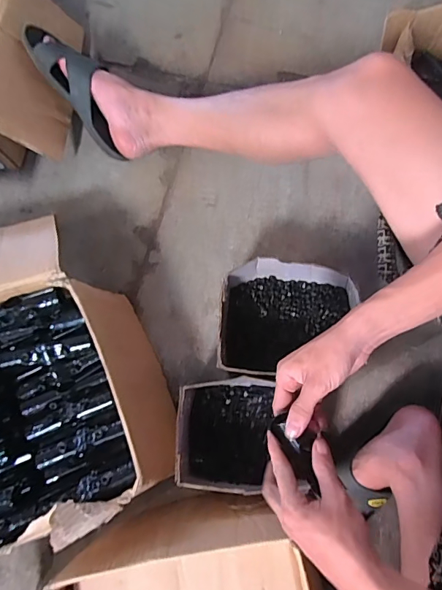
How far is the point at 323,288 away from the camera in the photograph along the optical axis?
672 mm

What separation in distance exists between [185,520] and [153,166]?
591 millimetres

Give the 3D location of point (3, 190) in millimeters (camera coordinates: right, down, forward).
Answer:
(-375, -180, 839)

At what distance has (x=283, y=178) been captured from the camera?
0.76m

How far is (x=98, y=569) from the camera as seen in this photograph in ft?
1.73

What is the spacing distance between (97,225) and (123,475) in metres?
0.44

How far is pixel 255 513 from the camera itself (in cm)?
55.1

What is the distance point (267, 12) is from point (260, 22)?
0.02m

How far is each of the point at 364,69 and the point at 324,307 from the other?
33.3cm

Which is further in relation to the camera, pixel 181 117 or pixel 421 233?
pixel 181 117

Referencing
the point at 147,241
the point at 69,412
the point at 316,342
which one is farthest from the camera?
the point at 147,241

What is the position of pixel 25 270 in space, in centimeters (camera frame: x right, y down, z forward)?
(-26.5, -3.0, 65.0)

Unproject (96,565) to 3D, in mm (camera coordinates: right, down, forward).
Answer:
(-146, 335, 533)

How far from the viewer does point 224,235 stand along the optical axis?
75.8 centimetres

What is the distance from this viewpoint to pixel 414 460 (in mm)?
506

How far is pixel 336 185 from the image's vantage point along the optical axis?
28.97 inches

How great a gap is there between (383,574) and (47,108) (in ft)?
2.74

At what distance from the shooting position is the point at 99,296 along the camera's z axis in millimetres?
666

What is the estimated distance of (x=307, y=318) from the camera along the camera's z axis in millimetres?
678

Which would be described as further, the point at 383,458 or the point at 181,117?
the point at 181,117

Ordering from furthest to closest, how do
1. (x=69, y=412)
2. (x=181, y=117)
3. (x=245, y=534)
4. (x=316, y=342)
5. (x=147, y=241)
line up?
(x=147, y=241) → (x=181, y=117) → (x=69, y=412) → (x=245, y=534) → (x=316, y=342)

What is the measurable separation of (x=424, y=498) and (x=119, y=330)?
46.7 centimetres

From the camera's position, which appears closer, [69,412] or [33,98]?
[69,412]
